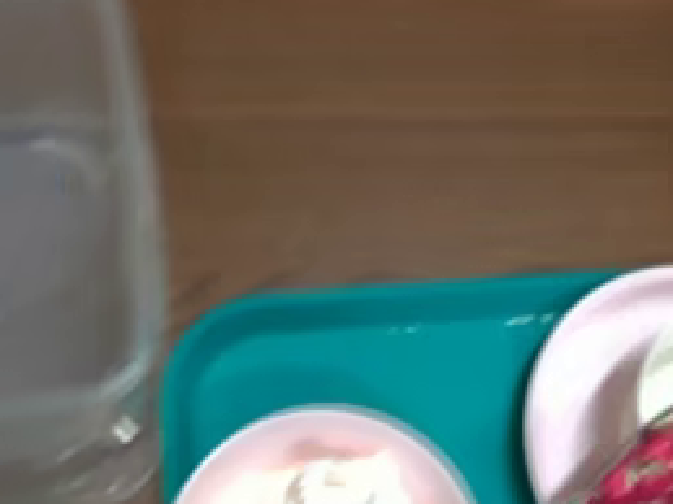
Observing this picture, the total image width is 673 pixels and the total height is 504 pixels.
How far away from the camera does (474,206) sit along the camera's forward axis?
0.441 m

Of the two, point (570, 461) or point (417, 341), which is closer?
point (570, 461)

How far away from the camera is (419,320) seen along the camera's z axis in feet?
1.313

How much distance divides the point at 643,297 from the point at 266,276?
185mm

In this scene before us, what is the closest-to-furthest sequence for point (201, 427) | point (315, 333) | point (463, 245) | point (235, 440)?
point (235, 440)
point (201, 427)
point (315, 333)
point (463, 245)

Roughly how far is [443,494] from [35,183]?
0.787ft

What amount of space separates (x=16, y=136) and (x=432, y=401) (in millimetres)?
234

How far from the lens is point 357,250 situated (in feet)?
1.380

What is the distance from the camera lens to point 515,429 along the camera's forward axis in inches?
15.01

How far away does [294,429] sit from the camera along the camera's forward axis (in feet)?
1.090

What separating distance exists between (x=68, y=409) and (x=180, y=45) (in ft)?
0.845

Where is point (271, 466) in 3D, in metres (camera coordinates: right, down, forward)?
(-0.026, 0.088, 0.340)

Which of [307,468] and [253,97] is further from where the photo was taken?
[253,97]

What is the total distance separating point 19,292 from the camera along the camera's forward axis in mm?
386

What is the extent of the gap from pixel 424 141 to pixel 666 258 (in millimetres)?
143

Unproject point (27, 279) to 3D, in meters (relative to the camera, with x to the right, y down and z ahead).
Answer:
(-0.138, 0.013, 0.389)

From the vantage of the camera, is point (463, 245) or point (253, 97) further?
point (253, 97)

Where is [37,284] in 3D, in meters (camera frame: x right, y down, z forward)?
(-0.134, 0.016, 0.389)

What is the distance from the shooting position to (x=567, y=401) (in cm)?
38.8

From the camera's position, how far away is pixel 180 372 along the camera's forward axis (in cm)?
36.5

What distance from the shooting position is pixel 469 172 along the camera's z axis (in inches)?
17.75

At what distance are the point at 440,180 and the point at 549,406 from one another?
133 mm

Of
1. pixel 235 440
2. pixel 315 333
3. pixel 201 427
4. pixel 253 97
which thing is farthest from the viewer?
pixel 253 97
